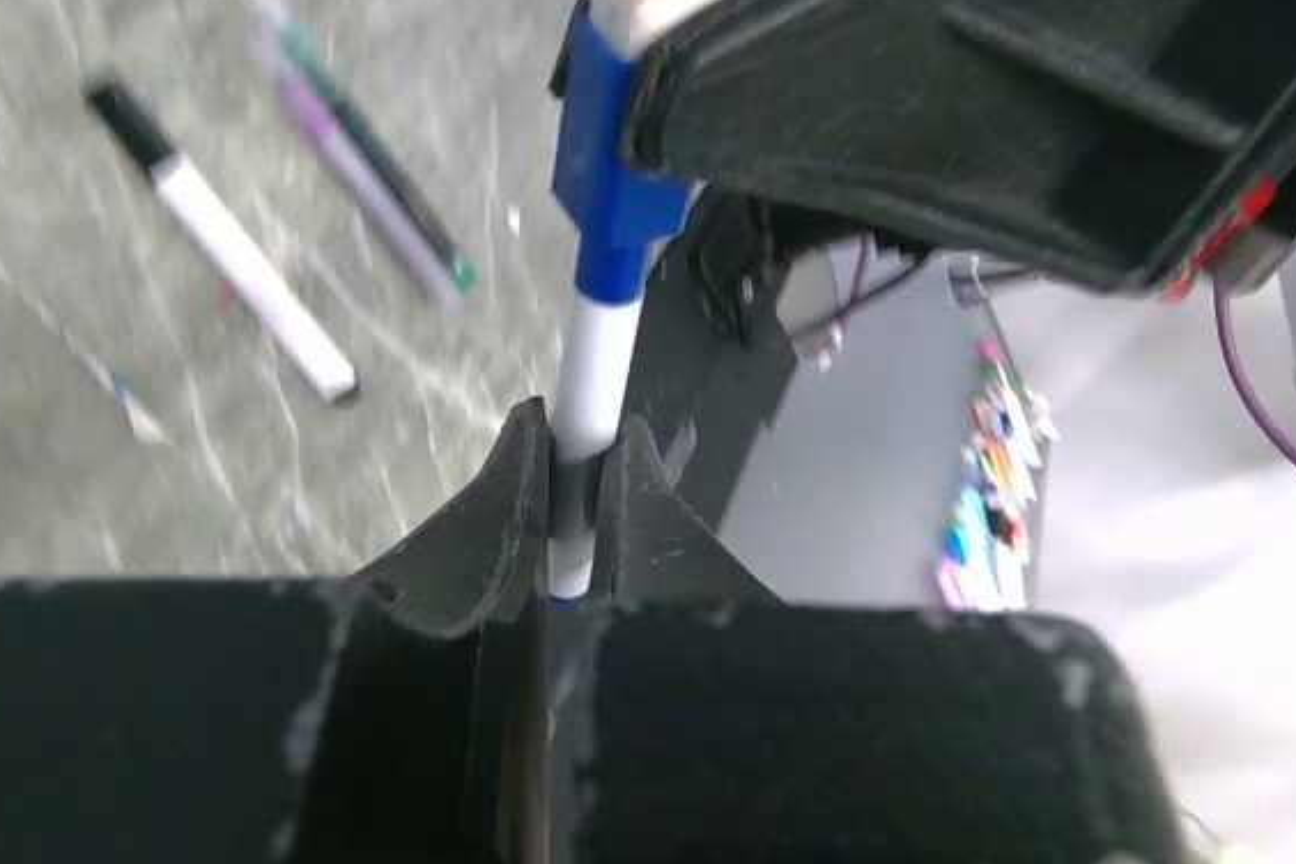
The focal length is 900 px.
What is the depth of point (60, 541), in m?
0.235
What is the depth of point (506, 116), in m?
0.403
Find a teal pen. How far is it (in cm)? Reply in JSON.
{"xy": [295, 42], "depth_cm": 31.9}
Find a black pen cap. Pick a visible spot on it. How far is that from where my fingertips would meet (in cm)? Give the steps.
Where the fingertips would meet: pixel (590, 430), depth ~ 14.9 cm
Black pen cap: pixel (111, 99), depth ~ 26.2 cm
Forward = object depth - fingertip depth = 26.2 - 14.9 = 11.3 cm
Right of the fingertips ~ -14.6 cm
Down from the fingertips ~ -8.3 cm
Distance = sqrt(forward**2 + right**2 + down**2) = sqrt(11.3**2 + (-14.6)**2 + (-8.3)**2) = 20.2 cm
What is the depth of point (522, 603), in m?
0.072
